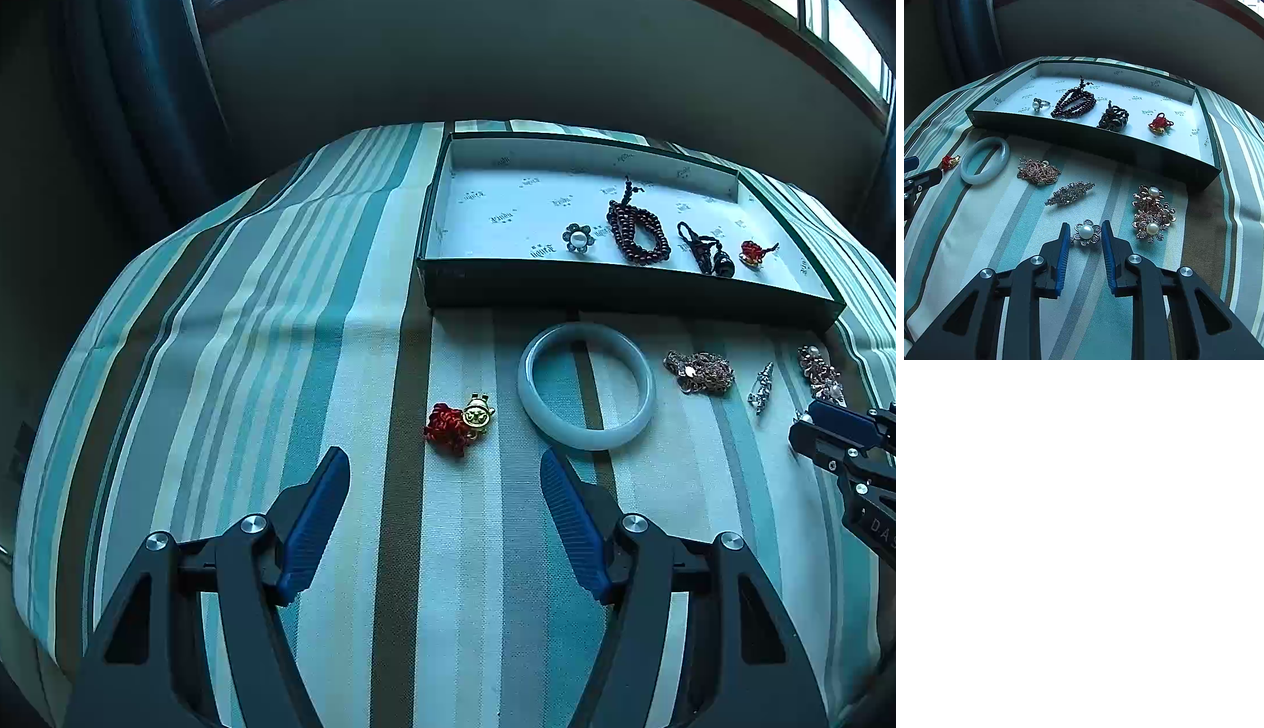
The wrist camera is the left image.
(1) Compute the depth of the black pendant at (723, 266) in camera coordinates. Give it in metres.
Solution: The depth is 0.193 m.
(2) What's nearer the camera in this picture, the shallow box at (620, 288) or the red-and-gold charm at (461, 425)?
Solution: The red-and-gold charm is closer.
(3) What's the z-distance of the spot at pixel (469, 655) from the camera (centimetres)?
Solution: Roughly 10.1 cm.
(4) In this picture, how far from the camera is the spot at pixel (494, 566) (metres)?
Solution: Roughly 0.122 m from the viewpoint.
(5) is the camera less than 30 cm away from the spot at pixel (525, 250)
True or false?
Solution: true
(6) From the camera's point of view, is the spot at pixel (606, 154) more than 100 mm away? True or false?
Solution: true
